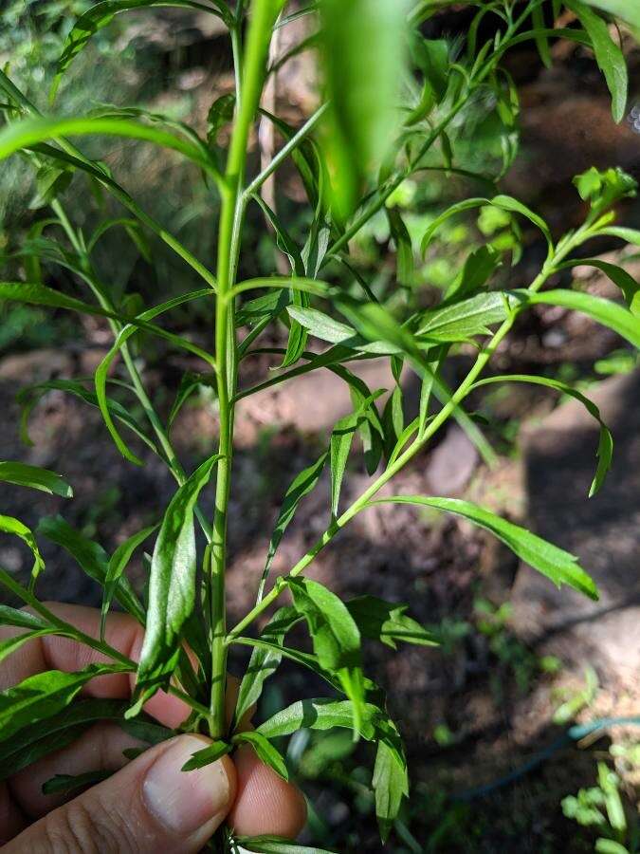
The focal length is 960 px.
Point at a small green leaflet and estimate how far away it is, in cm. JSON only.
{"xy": [171, 587], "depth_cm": 16.6}
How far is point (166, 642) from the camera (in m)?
0.165
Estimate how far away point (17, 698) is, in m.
0.190
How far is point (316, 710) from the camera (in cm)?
21.4
